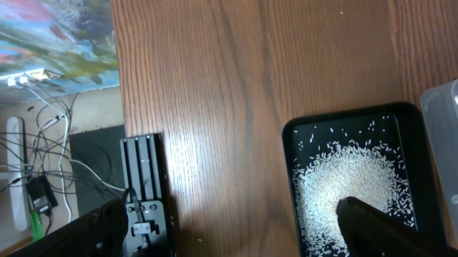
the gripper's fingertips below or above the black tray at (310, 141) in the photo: below
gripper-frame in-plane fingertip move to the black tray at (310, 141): right 12.1 cm, then down 10.2 cm
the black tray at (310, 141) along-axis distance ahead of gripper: 24.0 cm
